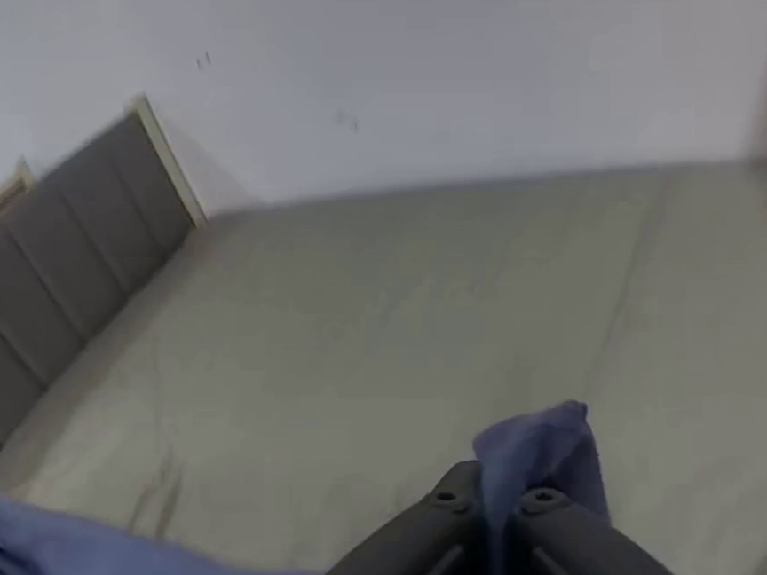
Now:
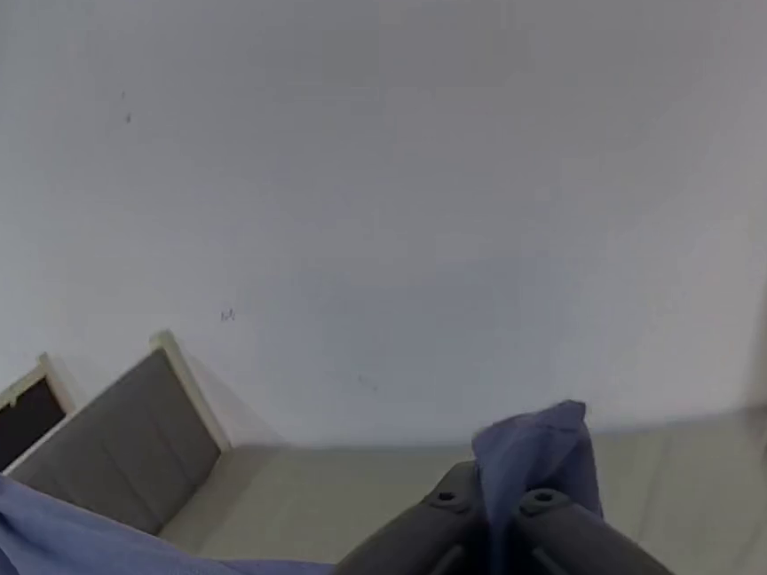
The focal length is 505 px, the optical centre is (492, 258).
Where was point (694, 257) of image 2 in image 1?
out of view
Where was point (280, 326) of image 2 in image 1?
[259, 64]
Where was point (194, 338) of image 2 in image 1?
[169, 100]
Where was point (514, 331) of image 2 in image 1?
[505, 47]
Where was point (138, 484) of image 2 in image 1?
[104, 250]
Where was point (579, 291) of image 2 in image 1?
[576, 1]
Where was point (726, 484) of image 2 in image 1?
[732, 216]
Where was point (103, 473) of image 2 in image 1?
[67, 236]
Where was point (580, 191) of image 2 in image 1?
out of view
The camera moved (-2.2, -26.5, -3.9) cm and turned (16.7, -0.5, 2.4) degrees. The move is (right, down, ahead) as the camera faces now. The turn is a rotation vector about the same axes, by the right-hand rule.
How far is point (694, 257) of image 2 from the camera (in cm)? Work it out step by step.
In image 1: out of view, so can't triangulate
Depth by eye ~ 85.9 cm
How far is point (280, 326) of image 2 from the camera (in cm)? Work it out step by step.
In image 1: (259, 64)
Lens distortion: too large to triangulate
Depth by eye ~ 111.4 cm
